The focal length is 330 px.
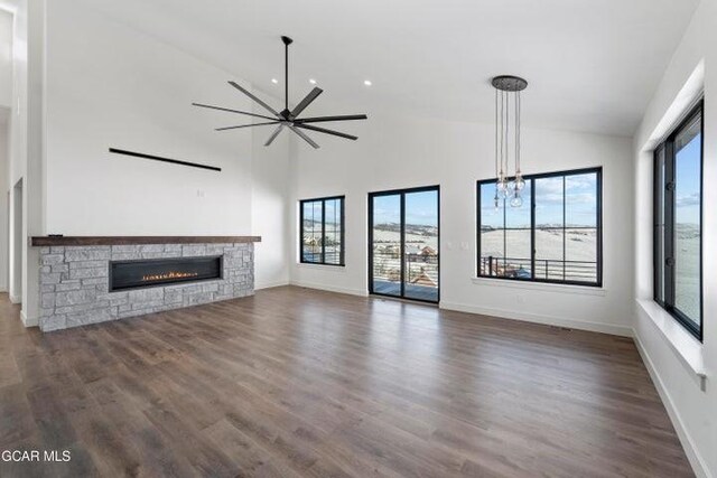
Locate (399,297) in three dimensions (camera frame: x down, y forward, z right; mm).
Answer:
(1224, 6934, 859)

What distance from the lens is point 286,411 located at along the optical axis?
2.56 meters

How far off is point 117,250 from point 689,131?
7251mm

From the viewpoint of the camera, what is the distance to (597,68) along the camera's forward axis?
2.72 m

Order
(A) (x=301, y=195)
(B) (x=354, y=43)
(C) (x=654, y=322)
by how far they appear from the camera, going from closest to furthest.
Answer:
1. (C) (x=654, y=322)
2. (B) (x=354, y=43)
3. (A) (x=301, y=195)

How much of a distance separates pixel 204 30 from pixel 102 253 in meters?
3.79

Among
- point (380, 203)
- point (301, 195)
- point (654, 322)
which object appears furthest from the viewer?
point (301, 195)

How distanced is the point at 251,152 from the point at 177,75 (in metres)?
1.96

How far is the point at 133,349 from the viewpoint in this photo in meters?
3.94

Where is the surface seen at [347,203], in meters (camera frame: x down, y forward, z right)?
(-0.84, 7.70, -0.25)

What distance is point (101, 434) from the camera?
2.25 m

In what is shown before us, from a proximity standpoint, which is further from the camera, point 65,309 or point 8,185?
point 8,185

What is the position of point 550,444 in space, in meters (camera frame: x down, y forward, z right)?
(1.35, 2.16, 1.26)

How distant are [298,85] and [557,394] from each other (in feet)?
19.3

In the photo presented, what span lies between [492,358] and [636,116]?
3109 mm

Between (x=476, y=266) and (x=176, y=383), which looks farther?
(x=476, y=266)

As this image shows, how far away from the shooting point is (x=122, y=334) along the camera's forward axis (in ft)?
15.0

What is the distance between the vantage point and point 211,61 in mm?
6418

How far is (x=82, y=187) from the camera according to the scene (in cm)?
505

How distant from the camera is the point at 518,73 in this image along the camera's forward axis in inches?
124

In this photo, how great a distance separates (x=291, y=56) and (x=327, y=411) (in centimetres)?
442

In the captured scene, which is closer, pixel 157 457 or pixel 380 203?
pixel 157 457

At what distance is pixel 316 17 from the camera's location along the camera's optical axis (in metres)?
3.31
